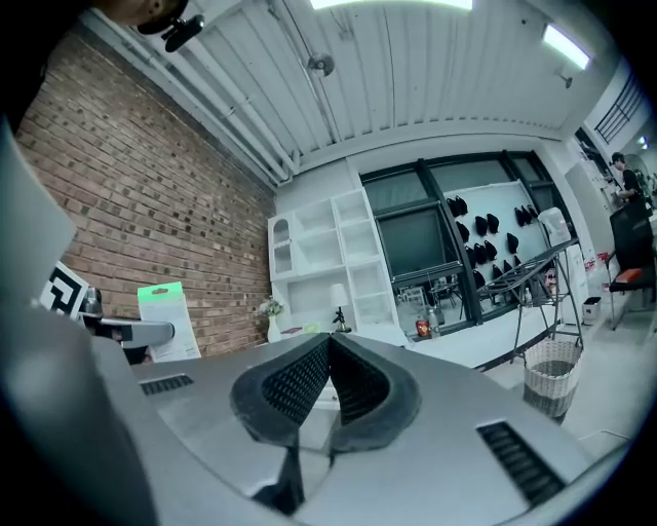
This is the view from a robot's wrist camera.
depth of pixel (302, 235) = 146.8 cm
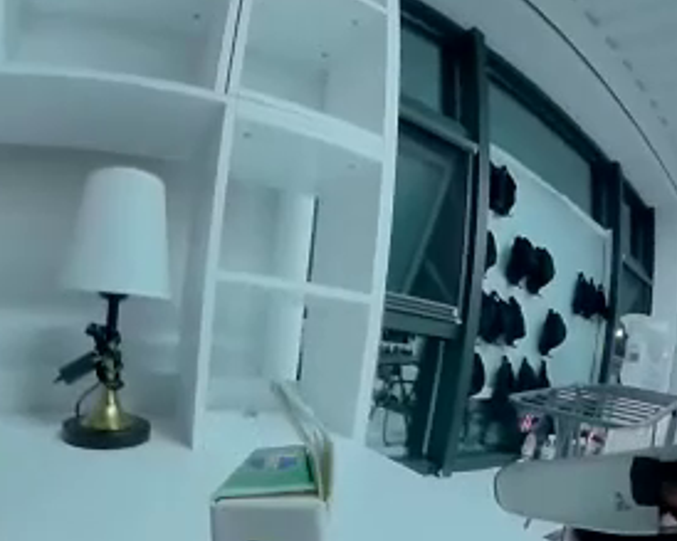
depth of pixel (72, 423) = 41.6 cm
